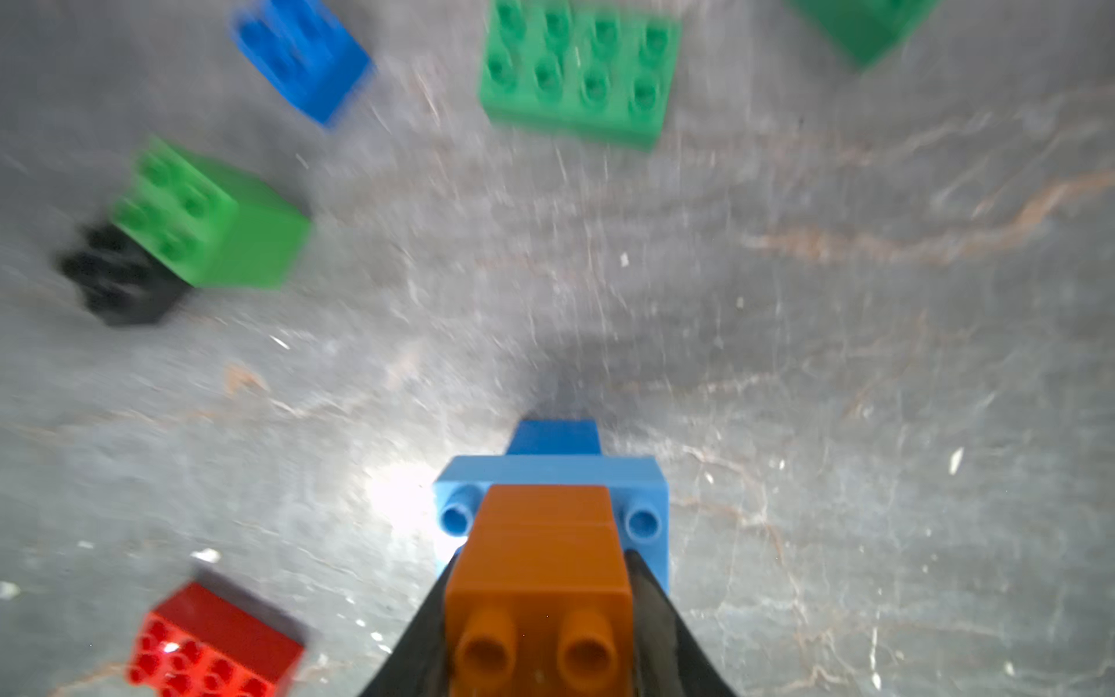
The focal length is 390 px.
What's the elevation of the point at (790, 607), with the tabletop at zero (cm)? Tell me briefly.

Its height is 0.0 cm.

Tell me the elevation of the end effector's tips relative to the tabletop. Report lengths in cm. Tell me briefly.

The drop is 6.8 cm.

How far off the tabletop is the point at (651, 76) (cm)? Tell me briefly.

It's 2.1 cm up.

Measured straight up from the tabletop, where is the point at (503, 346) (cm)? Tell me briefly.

Its height is 0.0 cm.

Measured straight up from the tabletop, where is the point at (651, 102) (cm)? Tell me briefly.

Its height is 2.0 cm.

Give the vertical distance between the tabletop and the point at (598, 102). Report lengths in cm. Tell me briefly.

It's 2.2 cm up.

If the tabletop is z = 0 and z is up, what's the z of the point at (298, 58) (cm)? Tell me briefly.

Its height is 2.0 cm.

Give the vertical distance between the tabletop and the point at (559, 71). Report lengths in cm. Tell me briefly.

Its height is 2.2 cm.

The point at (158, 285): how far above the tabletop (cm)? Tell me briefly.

It's 1.6 cm up.

